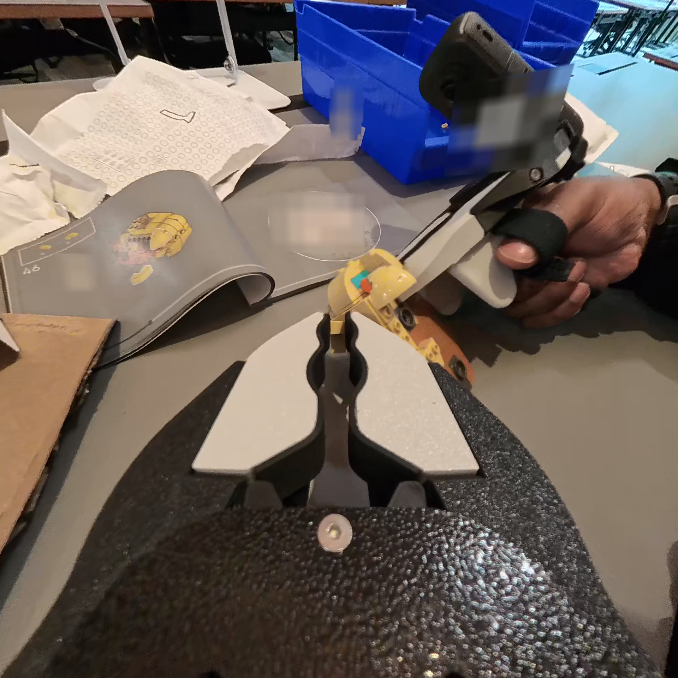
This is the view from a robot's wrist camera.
Q1. How far is the yellow model @ (370, 286) to the grey desk @ (550, 422)?
A1. 6.3 inches

Q2. In this photo, does the grey desk @ (550, 422) lie less than 16 inches from the point the shot was taken from? Write 1 for yes and 0 for no.
A2. 1

Q3. Given the open grey instruction booklet @ (147, 238) and the yellow model @ (370, 286), return the one farther from the camera.
A3. The open grey instruction booklet

